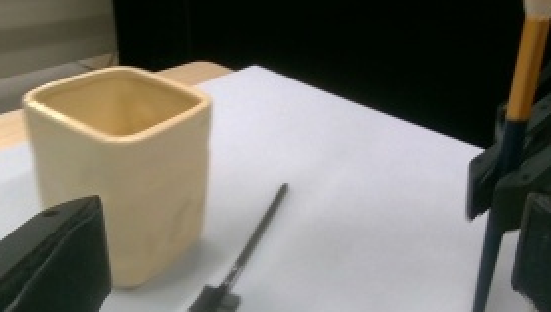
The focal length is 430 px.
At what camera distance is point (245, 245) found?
12.39 inches

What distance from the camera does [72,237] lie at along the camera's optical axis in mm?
73

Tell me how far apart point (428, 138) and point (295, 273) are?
30.4 centimetres

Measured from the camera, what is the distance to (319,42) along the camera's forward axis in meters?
1.131

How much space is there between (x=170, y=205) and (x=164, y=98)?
73mm

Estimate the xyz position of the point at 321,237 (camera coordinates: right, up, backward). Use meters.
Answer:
(0.036, -0.064, -0.337)

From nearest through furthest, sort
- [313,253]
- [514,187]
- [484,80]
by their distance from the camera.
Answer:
[514,187] → [313,253] → [484,80]

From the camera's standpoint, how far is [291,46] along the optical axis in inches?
47.17

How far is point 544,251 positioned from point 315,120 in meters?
0.448

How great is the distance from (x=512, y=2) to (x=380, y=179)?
2.017ft

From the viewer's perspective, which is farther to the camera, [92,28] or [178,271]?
[92,28]

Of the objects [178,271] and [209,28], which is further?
[209,28]

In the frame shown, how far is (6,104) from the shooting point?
1556mm

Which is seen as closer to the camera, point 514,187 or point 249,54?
point 514,187

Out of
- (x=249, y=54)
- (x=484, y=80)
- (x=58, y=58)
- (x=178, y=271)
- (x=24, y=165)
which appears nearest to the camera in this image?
(x=178, y=271)

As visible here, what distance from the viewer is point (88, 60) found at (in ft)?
6.461

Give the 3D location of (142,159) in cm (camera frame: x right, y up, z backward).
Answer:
(-6.7, -0.2, -21.6)

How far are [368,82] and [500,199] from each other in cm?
93.6

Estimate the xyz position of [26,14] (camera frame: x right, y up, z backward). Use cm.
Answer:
(-84.1, 47.6, -146.9)

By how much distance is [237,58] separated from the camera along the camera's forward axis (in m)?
1.366

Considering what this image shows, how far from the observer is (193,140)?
9.83 inches

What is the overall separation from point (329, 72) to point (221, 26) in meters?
0.431

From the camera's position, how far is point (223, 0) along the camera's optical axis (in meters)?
1.328
